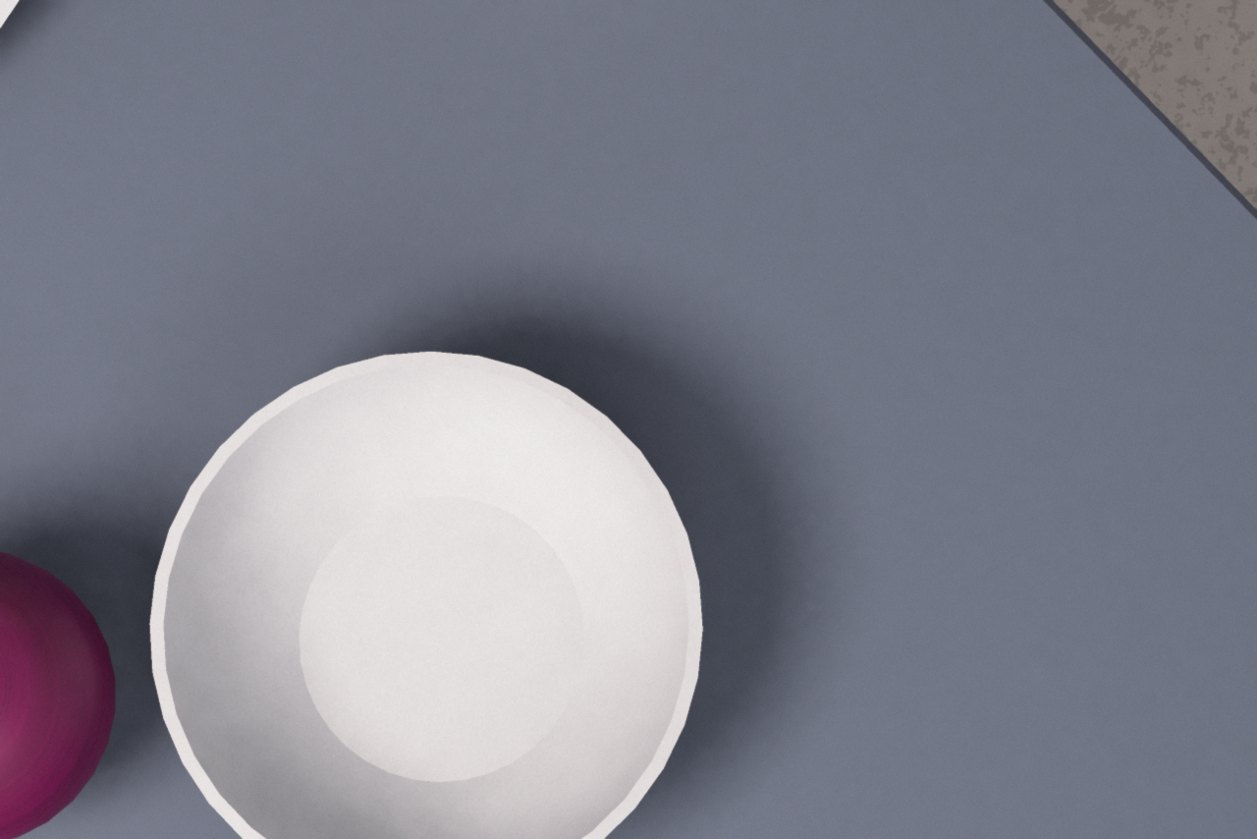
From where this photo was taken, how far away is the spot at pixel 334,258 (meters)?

0.968 m

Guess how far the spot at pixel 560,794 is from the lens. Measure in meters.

0.934 m

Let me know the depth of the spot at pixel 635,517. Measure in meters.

0.934 m

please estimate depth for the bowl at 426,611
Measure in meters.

0.952 m

